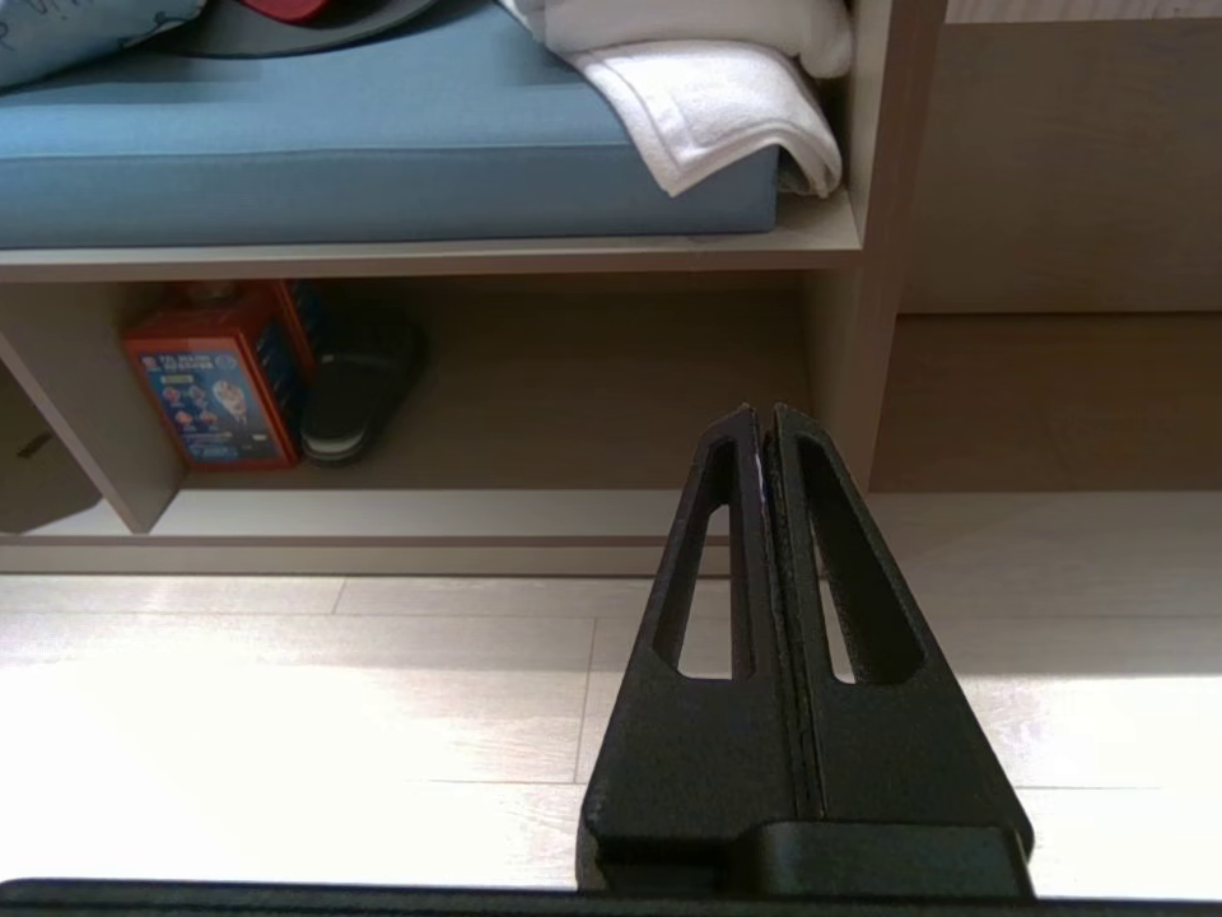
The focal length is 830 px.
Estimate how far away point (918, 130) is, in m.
0.603
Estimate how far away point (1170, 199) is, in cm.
113.8
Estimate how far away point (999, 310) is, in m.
1.276
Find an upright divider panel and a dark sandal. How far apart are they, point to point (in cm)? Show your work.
Upright divider panel: at (847, 333), depth ≈ 75.0 cm
Dark sandal: at (363, 387), depth ≈ 103.3 cm
Offset in the image plane ≈ 54.7 cm
Depth offset = 103.3 - 75.0 = 28.3 cm
Distance = √(offset in the image plane² + depth offset²) = √(54.7² + 28.3²) = 61.6 cm
